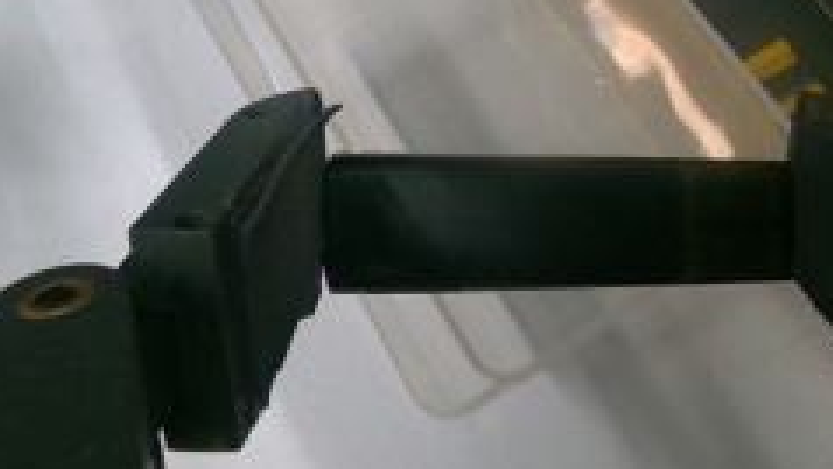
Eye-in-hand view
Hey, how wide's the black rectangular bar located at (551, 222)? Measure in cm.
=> Just about 1.6 cm.
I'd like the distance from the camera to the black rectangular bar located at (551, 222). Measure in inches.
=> Approximately 3.6 in.
